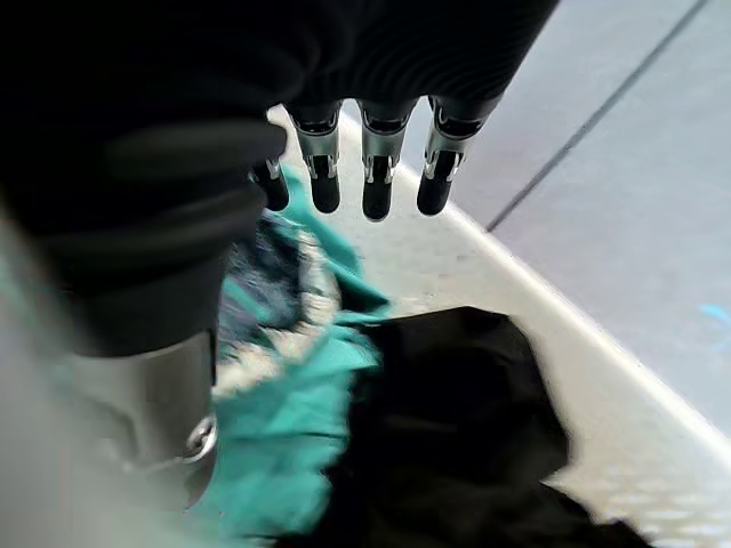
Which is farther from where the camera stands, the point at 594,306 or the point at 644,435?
the point at 594,306

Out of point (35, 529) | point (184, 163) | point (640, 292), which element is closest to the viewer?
point (184, 163)

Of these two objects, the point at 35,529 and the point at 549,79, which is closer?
the point at 35,529

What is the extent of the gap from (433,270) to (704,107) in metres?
0.422

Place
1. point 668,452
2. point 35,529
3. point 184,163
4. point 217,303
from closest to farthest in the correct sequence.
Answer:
1. point 184,163
2. point 217,303
3. point 35,529
4. point 668,452

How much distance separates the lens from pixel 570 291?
47.0cm

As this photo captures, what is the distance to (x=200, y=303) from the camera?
66 millimetres

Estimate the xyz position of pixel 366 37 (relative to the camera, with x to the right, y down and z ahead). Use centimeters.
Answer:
(0.4, -4.5, 6.5)

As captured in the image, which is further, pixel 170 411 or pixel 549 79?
pixel 549 79

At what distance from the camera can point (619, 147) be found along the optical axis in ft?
1.514

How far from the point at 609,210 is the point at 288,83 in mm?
531

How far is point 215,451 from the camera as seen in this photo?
94mm

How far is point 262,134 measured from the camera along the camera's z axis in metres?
0.062

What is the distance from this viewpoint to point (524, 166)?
52.5cm

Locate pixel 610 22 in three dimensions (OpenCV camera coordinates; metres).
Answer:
(0.354, -0.361, 0.478)

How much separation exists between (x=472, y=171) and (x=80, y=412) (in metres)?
0.573

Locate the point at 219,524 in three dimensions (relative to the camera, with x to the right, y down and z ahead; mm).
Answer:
(-47, 86, 133)

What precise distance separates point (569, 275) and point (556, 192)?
0.388 feet

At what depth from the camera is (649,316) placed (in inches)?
16.60

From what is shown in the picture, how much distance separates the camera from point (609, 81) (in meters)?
0.474

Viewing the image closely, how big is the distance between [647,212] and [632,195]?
2.8cm

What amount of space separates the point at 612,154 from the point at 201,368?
57.3 cm

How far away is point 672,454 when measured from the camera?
0.213 m
